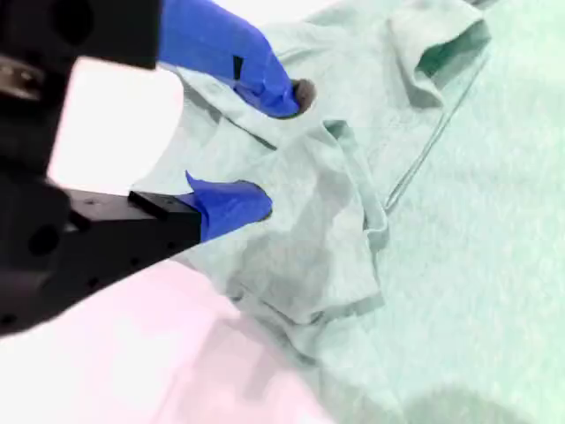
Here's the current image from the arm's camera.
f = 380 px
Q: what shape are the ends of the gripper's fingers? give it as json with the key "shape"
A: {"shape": "rounded"}
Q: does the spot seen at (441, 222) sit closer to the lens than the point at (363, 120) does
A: yes
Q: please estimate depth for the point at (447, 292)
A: around 5.9 in
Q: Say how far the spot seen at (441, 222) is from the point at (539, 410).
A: around 3.0 in
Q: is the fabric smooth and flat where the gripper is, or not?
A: it's not flat there, it's rumpled with folds and turned-up edges.
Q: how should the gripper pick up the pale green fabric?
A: pinch a raised fold gently between the two fingertips and lift slowly so it doesn't slip or bunch up.
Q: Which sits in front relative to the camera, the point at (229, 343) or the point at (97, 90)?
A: the point at (229, 343)
